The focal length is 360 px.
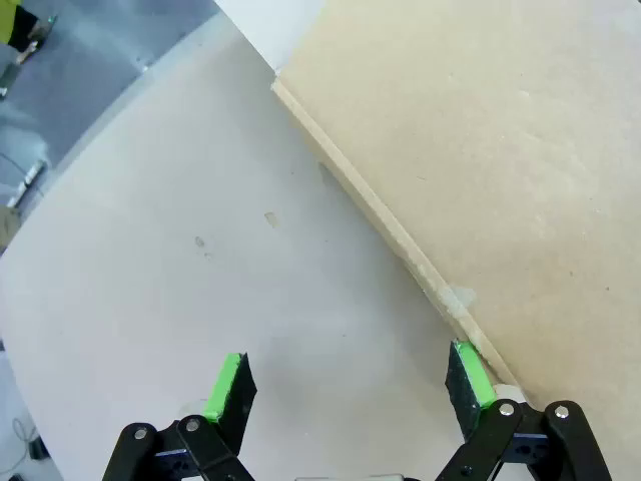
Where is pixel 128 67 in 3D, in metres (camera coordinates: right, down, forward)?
(-0.875, -0.812, 1.362)

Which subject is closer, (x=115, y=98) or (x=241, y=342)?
(x=241, y=342)

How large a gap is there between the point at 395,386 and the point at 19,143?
224.7cm

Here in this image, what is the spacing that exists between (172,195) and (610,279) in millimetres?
288

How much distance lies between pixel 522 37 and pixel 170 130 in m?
0.280

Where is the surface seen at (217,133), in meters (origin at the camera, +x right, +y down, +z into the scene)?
(-0.083, -0.090, 0.277)

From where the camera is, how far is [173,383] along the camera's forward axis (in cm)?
25.7

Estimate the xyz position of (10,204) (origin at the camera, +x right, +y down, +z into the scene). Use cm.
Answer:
(-168.2, -22.2, 145.1)

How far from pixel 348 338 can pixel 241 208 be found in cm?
12.0

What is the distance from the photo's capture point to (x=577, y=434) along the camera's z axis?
2.75 inches

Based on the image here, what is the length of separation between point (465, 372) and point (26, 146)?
2.215 m

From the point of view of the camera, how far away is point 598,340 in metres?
0.095

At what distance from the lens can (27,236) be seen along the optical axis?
1.044 feet

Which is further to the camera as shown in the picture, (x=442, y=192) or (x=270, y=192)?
(x=270, y=192)

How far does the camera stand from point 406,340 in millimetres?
229

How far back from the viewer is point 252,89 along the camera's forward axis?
27.7cm

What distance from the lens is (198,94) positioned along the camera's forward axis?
0.287 m

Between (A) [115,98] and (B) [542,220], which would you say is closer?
(B) [542,220]

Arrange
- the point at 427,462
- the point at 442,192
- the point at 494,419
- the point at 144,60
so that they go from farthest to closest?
the point at 144,60 > the point at 427,462 > the point at 442,192 > the point at 494,419

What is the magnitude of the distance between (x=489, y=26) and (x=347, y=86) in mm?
61

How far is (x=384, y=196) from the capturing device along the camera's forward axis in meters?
0.138

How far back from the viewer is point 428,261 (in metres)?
0.133

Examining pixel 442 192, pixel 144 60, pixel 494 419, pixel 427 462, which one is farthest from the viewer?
pixel 144 60
